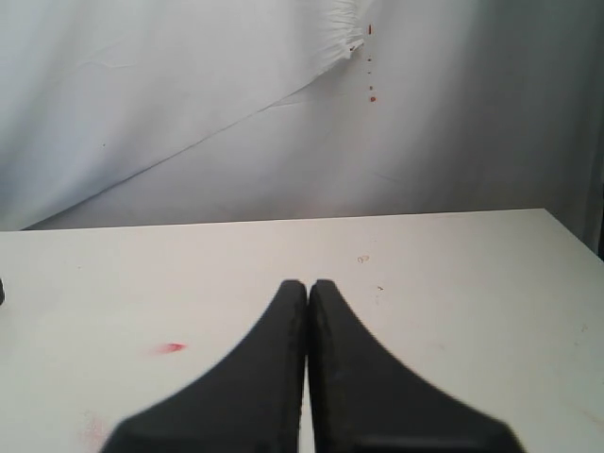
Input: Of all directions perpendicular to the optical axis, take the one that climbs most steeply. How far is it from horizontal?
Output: approximately 64 degrees
